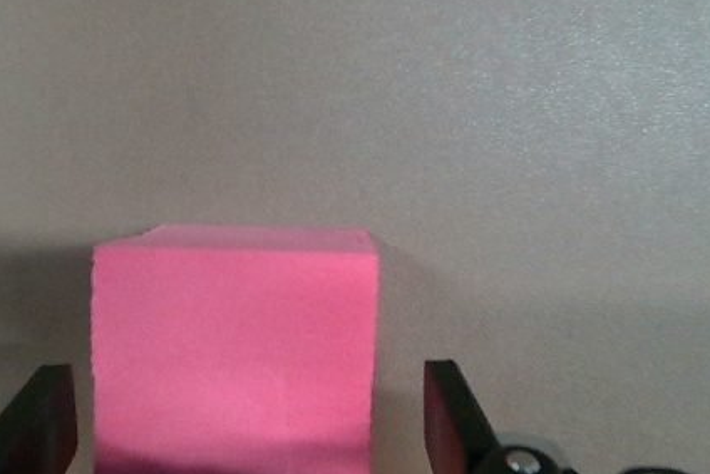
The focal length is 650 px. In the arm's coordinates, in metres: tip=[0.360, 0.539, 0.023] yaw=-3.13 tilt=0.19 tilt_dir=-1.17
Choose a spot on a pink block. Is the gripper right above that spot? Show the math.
Pink block: pixel (235, 332)
Going straight down, the gripper lands at: (251, 377)
Gap right in the picture ≈ 0.002 m
Gap up in the picture ≈ 0.019 m
Picture right, in the arm's axes = (cos(yaw), sin(yaw)) = (cos(-3.13), sin(-3.13)) = (-1.000, -0.012)
Picture up, in the arm's axes = (-sin(yaw), cos(yaw)) = (0.012, -1.000)
Move = gap right · picture right + gap up · picture up = 0.002 · (-1.000, -0.012) + 0.019 · (0.012, -1.000) = (-0.002, -0.019) m
Target = tip + move = (0.360, 0.539) + (-0.002, -0.019) = (0.358, 0.520) m
Distance to move = √((-0.002)² + (-0.019)²) = 0.019 m
Lined up (within 0.02 m)? 0.019 < 0.02, so yes
